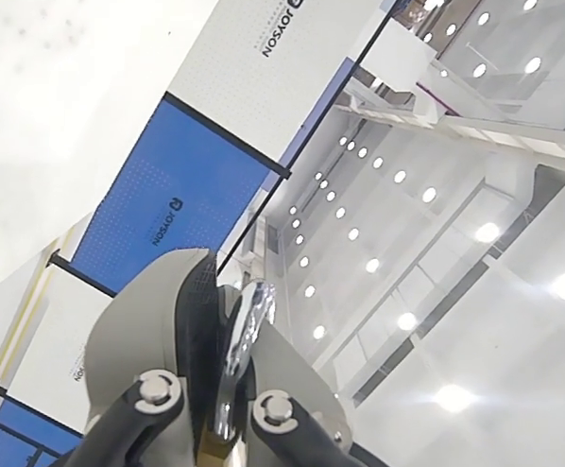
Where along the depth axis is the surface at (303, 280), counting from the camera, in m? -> 12.07 m, roughly.
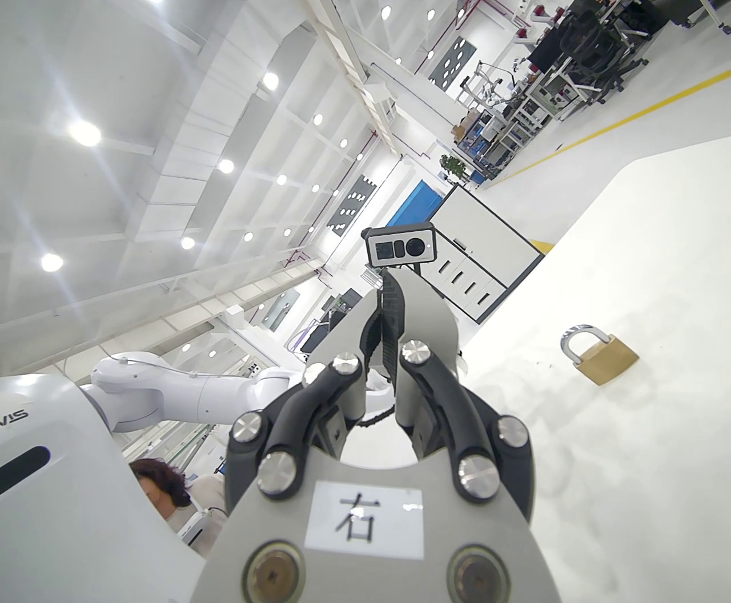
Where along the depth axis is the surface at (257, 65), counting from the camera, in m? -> 2.88 m, roughly.
